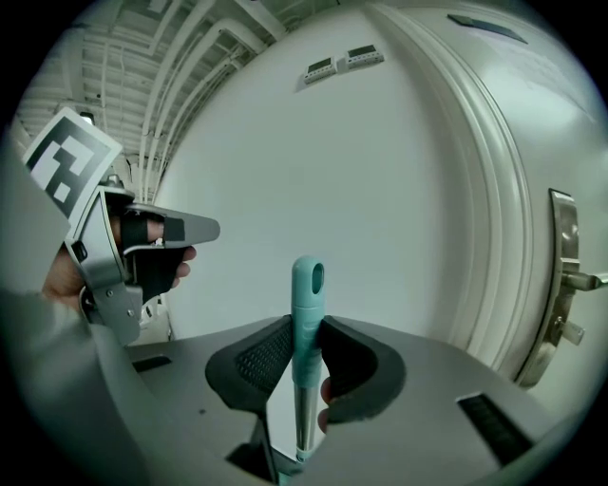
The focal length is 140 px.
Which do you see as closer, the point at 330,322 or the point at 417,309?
the point at 330,322

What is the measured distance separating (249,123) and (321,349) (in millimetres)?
568

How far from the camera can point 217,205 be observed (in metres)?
0.42

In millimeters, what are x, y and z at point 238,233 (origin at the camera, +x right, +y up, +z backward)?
(-169, 25, -342)

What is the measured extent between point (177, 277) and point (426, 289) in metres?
0.29

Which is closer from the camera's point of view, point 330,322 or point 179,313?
point 330,322

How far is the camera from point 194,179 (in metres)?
0.61

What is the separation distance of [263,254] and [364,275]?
199 millimetres

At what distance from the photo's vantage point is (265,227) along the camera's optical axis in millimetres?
291

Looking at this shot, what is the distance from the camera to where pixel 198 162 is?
61.0 centimetres

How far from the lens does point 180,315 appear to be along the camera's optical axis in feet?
2.44

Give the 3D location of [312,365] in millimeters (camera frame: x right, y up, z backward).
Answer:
(5, -98, -93)

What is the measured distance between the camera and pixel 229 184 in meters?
0.39

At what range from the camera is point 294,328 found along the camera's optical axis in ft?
0.32

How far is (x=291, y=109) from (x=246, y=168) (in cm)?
18.8

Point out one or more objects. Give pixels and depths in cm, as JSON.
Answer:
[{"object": "mop handle", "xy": [306, 313], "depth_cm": 9.4}]

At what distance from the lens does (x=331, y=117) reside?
219 mm
